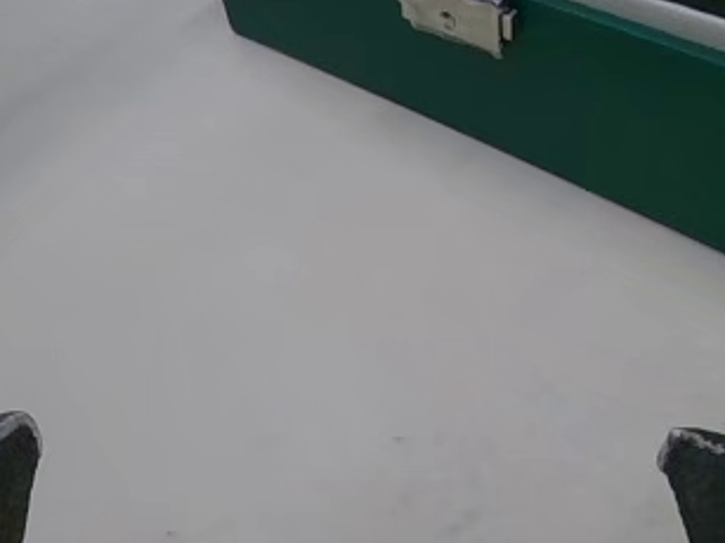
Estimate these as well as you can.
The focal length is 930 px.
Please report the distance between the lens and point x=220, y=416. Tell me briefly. About 0.240 meters.
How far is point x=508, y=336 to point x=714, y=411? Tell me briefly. My estimate is 0.052 meters.
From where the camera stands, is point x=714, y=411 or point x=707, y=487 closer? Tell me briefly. Point x=707, y=487 is the nearer one.
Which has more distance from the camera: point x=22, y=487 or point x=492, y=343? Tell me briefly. Point x=492, y=343 is the farther one.
